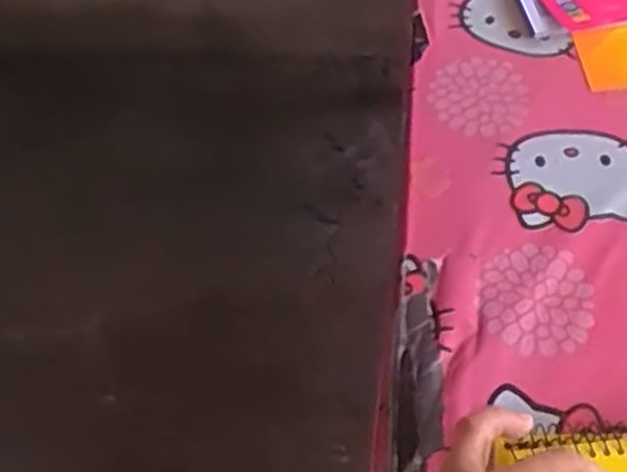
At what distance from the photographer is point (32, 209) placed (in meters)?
1.53

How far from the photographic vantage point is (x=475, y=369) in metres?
0.40

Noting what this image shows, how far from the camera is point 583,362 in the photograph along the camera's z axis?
397 millimetres

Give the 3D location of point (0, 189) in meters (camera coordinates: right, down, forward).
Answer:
(-0.542, -0.078, 1.531)

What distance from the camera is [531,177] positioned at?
1.527ft

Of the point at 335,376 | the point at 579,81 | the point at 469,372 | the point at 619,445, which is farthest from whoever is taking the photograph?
the point at 335,376

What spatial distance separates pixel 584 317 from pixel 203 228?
114.6 cm

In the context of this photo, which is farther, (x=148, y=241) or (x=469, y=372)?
(x=148, y=241)

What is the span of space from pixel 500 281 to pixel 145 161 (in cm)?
121.7

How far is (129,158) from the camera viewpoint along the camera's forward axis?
1.56 metres

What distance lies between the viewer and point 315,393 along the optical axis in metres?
1.36

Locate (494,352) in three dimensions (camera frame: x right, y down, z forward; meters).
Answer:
(0.090, 0.058, 0.401)

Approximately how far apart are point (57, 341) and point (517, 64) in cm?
112.5

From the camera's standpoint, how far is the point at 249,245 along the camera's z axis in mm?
1483

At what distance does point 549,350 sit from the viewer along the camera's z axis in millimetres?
402

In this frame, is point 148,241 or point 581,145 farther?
point 148,241

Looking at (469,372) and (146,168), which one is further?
(146,168)

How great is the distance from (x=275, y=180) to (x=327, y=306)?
0.986ft

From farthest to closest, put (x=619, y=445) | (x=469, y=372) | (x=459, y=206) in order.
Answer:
(x=459, y=206), (x=469, y=372), (x=619, y=445)

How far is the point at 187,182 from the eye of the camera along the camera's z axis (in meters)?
1.57

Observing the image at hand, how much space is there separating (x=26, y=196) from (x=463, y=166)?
120.9 cm

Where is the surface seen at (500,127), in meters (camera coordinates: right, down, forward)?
(0.112, -0.065, 0.492)

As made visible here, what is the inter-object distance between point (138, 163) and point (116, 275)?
21.5cm
